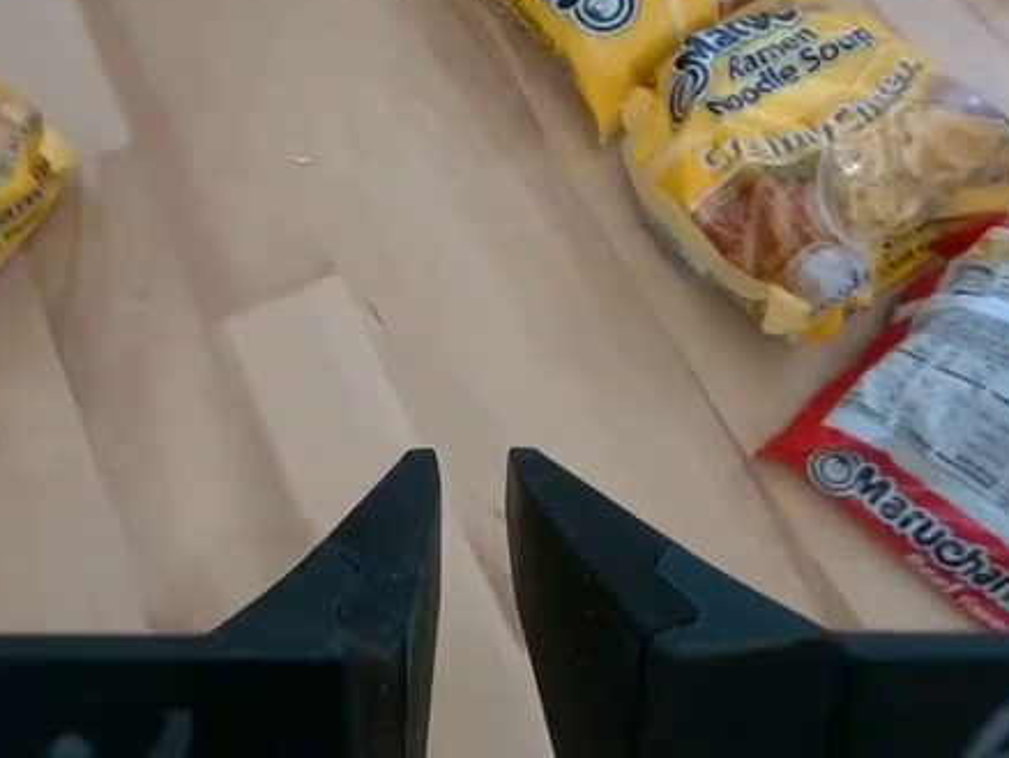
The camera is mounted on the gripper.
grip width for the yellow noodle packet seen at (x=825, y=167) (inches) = 4.3
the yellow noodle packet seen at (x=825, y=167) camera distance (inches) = 8.9
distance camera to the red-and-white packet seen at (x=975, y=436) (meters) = 0.210
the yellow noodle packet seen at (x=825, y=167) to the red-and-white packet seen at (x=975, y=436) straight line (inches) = 3.5
